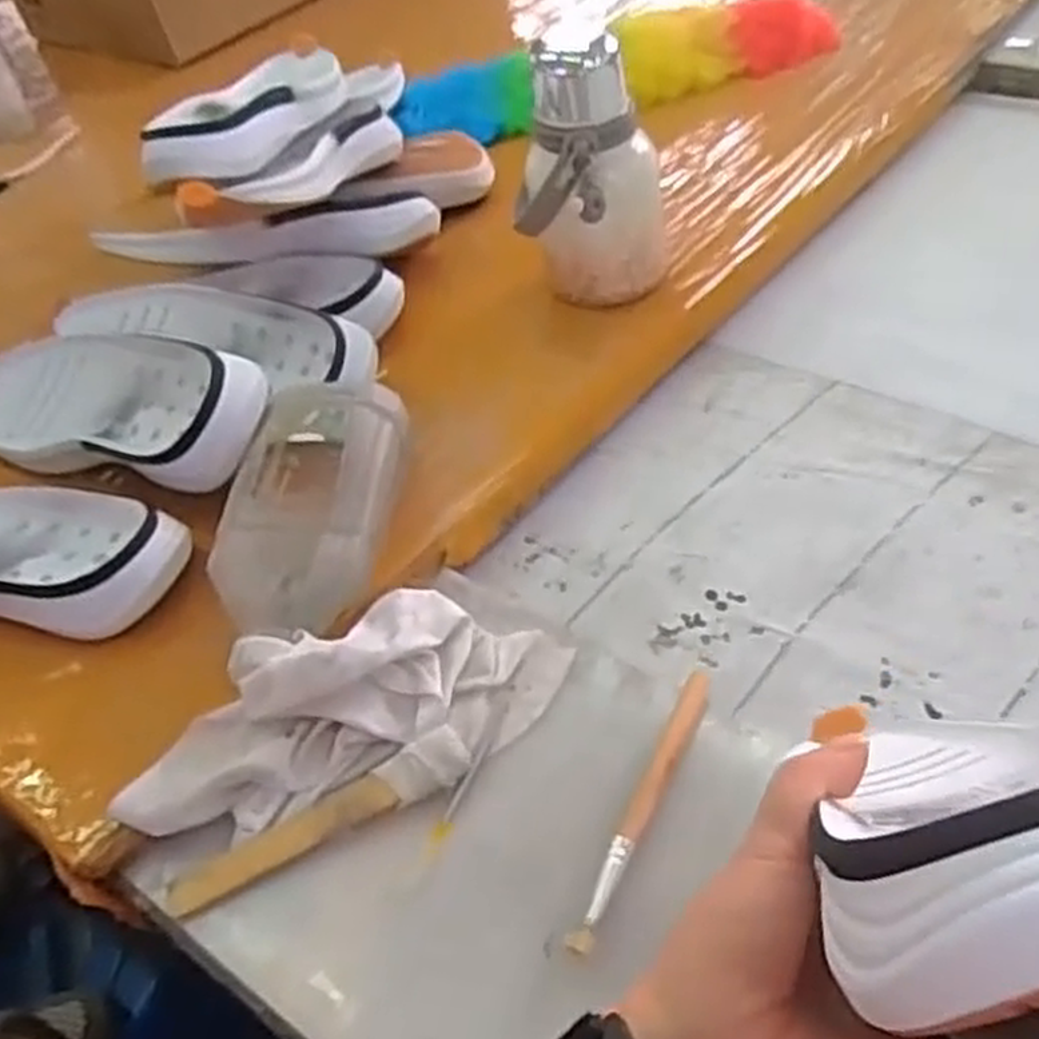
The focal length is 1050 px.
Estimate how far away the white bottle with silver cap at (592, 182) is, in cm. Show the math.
Endpoints: (588, 24), (586, 307)
Actual size ≈ 21.5 cm
Size in the image = √((588 - 586)² + (307 - 24)²) = 283 px
Depth = focal length · actual size / size in the image = 1050 · 21.5 / 283 = 79.8 cm
